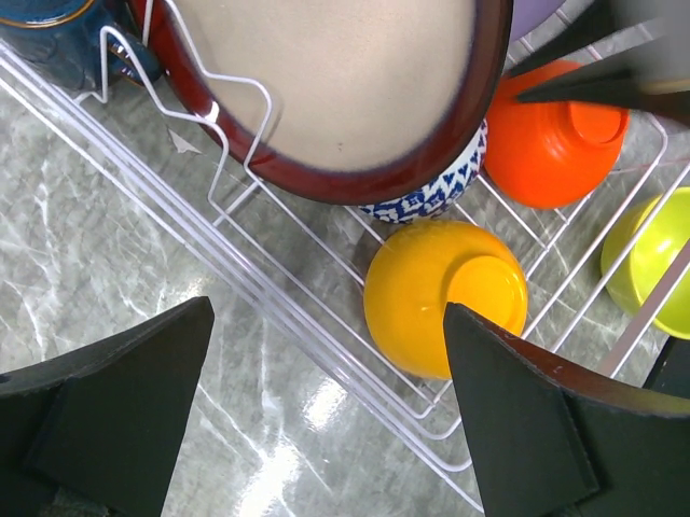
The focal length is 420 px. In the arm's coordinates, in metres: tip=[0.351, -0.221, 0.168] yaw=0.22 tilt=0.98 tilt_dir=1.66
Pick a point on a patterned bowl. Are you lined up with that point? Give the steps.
Patterned bowl: at (425, 204)
Spot straight below the gripper: (292, 304)
Error right in the image ≈ 0.076 m
Error up in the image ≈ 0.064 m
Image right, in the arm's axes = (cos(yaw), sin(yaw)) = (cos(0.22), sin(0.22)) = (0.976, 0.218)
Image up, in the arm's axes = (-sin(yaw), cos(yaw)) = (-0.218, 0.976)
Move = error right × image right + error up × image up = 0.076 × (0.976, 0.218) + 0.064 × (-0.218, 0.976) = (0.060, 0.079) m
New position = tip + move = (0.351, -0.221) + (0.060, 0.079) = (0.411, -0.142) m
Length of the move = √(0.060² + 0.079²) = 0.099 m
Lined up (within 0.02 m)? 0.099 ≥ 0.02, so no
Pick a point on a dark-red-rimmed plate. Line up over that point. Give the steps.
Dark-red-rimmed plate: at (382, 85)
Spot straight below the gripper: (292, 304)
Error right in the image ≈ 0.031 m
Error up in the image ≈ 0.106 m
Image right, in the arm's axes = (cos(yaw), sin(yaw)) = (cos(0.22), sin(0.22)) = (0.976, 0.218)
Image up, in the arm's axes = (-sin(yaw), cos(yaw)) = (-0.218, 0.976)
Move = error right × image right + error up × image up = 0.031 × (0.976, 0.218) + 0.106 × (-0.218, 0.976) = (0.007, 0.110) m
New position = tip + move = (0.351, -0.221) + (0.007, 0.110) = (0.358, -0.111) m
Length of the move = √(0.007² + 0.110²) = 0.110 m
Lined up before moving (within 0.02 m)? 0.110 ≥ 0.02, so no
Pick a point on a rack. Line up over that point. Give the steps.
Rack: at (315, 301)
Spot straight below the gripper: (292, 304)
Error right in the image ≈ 0.016 m
Error up in the image ≈ 0.003 m
Image right, in the arm's axes = (cos(yaw), sin(yaw)) = (cos(0.22), sin(0.22)) = (0.976, 0.218)
Image up, in the arm's axes = (-sin(yaw), cos(yaw)) = (-0.218, 0.976)
Move = error right × image right + error up × image up = 0.016 × (0.976, 0.218) + 0.003 × (-0.218, 0.976) = (0.015, 0.006) m
New position = tip + move = (0.351, -0.221) + (0.015, 0.006) = (0.366, -0.215) m
Length of the move = √(0.015² + 0.006²) = 0.016 m
Lined up before moving (within 0.02 m)? 0.016 < 0.02, so yes
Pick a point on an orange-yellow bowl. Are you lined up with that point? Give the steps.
Orange-yellow bowl: at (437, 263)
Spot straight below the gripper: (292, 304)
Error right in the image ≈ 0.077 m
Error up in the image ≈ 0.026 m
Image right, in the arm's axes = (cos(yaw), sin(yaw)) = (cos(0.22), sin(0.22)) = (0.976, 0.218)
Image up, in the arm's axes = (-sin(yaw), cos(yaw)) = (-0.218, 0.976)
Move = error right × image right + error up × image up = 0.077 × (0.976, 0.218) + 0.026 × (-0.218, 0.976) = (0.069, 0.042) m
New position = tip + move = (0.351, -0.221) + (0.069, 0.042) = (0.420, -0.179) m
Length of the move = √(0.069² + 0.042²) = 0.081 m
Lined up (within 0.02 m)? 0.081 ≥ 0.02, so no
